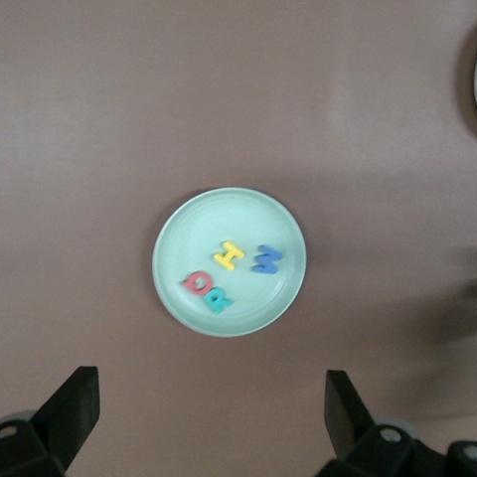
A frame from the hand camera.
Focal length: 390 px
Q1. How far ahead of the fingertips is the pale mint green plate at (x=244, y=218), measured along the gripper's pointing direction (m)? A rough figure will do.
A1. 0.36 m

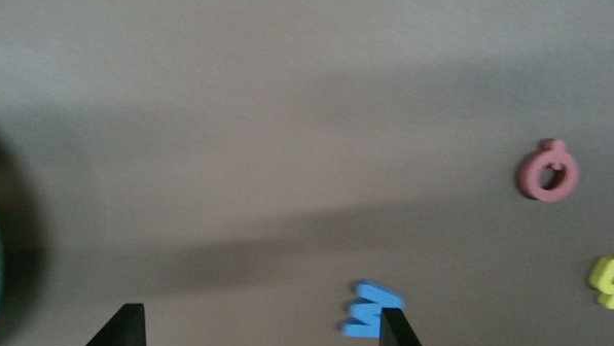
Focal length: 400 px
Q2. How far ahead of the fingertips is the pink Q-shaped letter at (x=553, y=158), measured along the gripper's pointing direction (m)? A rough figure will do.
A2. 0.09 m

